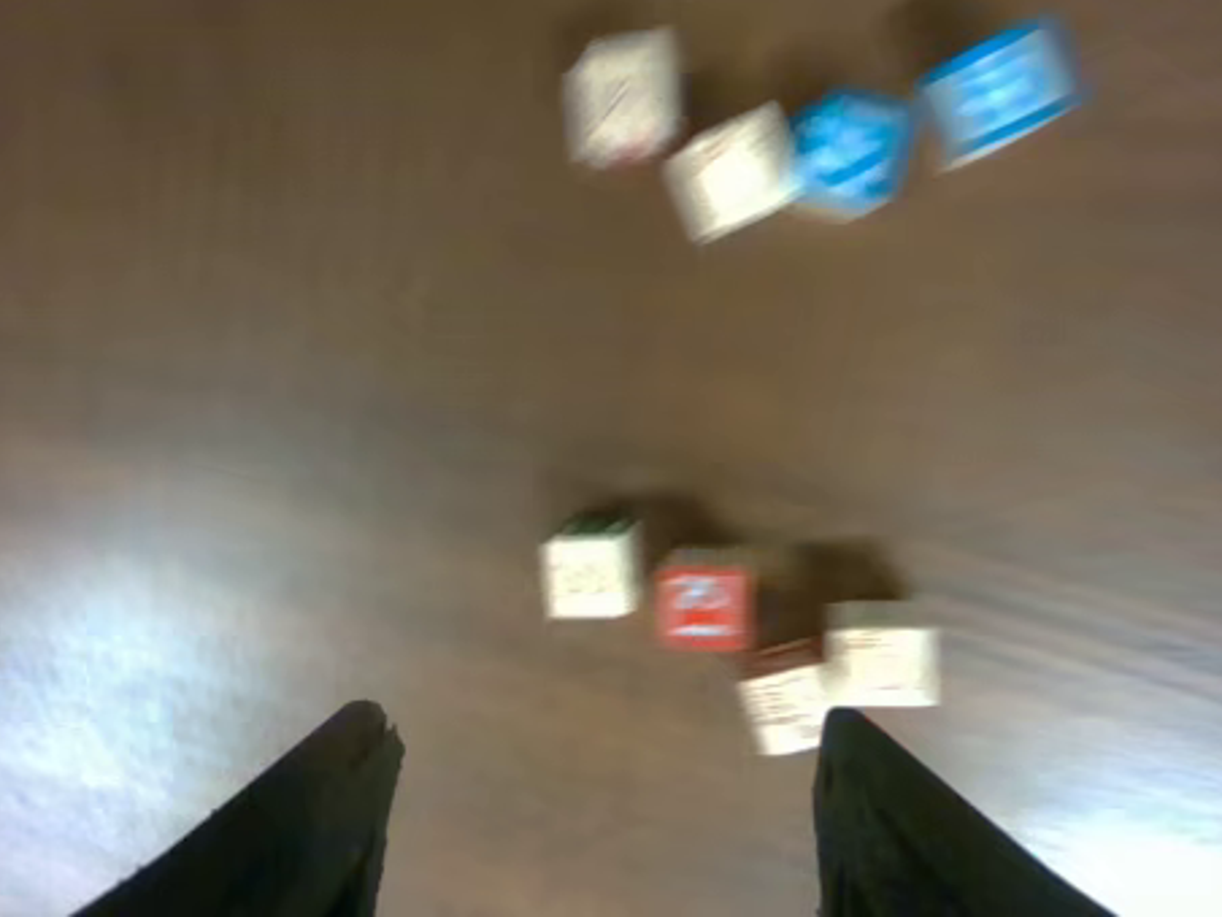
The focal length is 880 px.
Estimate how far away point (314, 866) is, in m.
0.073
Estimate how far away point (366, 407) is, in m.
0.376
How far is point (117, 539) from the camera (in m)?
0.411
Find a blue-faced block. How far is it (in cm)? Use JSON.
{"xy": [1004, 87], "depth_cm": 28.3}
